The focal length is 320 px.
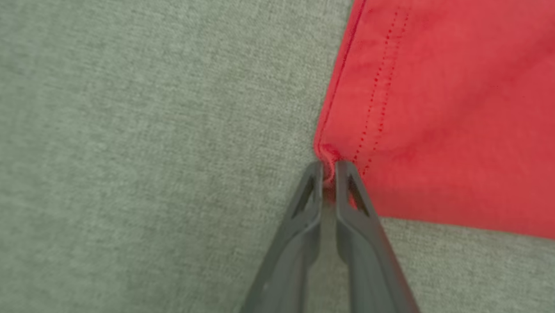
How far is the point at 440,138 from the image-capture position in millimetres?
99

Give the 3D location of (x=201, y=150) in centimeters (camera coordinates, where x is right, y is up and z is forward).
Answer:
(-2.2, 0.2, 9.7)

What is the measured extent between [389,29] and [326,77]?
0.03 metres

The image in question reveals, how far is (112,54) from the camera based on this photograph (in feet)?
0.33

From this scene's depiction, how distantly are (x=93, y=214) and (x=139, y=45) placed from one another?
51 mm

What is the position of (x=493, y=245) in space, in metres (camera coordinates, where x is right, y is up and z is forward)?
(0.070, -0.030, 0.094)

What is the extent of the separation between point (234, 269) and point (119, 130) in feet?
0.17

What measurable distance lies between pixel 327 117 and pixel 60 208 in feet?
0.26

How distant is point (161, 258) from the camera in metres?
0.09

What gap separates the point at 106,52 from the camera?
100mm

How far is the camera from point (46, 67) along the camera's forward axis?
0.324 feet

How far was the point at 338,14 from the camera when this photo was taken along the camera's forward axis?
0.11 metres

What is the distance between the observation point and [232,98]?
0.10 m

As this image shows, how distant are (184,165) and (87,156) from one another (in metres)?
0.03

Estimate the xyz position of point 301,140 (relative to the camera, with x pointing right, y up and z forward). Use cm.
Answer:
(0.7, 0.5, 9.8)

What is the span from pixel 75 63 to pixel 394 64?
10.0cm

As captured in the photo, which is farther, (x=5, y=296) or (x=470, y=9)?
(x=470, y=9)

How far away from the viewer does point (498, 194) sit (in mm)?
97

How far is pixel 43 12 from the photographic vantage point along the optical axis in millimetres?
102
